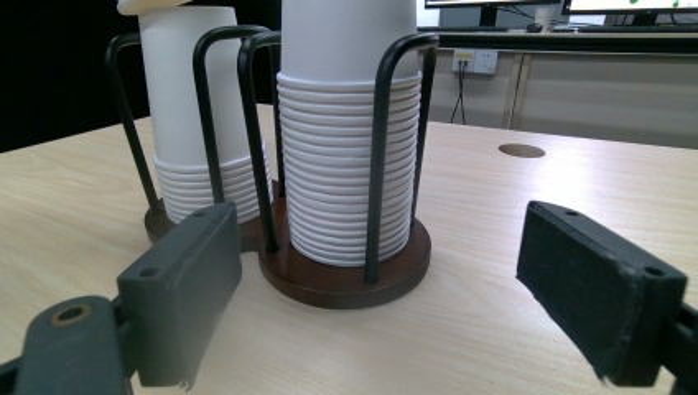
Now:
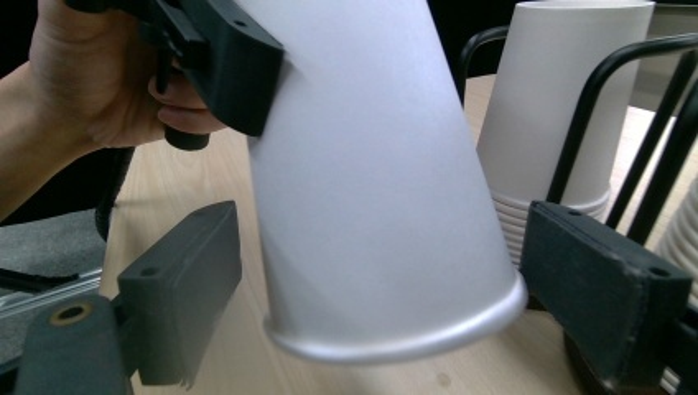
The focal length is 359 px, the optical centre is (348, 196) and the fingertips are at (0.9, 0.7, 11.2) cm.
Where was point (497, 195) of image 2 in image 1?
[171, 166]
